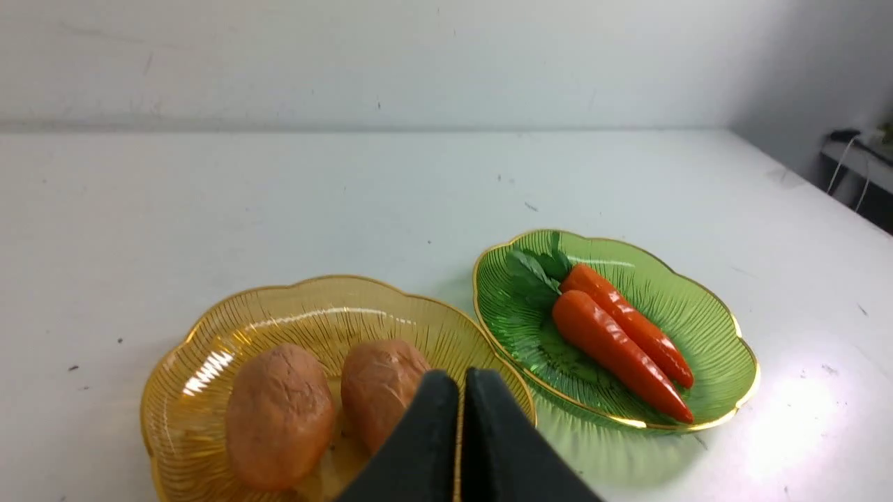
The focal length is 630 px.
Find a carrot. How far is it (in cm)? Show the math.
Pixel: (584, 279)
Edges: (569, 273), (691, 370)
Size in pixels = √((691 − 569)² + (370 − 273)²) = 156 px
True size ≈ 13.1 cm
Depth = focal length × true size ÷ size in pixels = 630 × 13.1 ÷ 156 = 52.9 cm
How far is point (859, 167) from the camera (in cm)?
110.6
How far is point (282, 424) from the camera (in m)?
0.36
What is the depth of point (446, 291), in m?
0.58
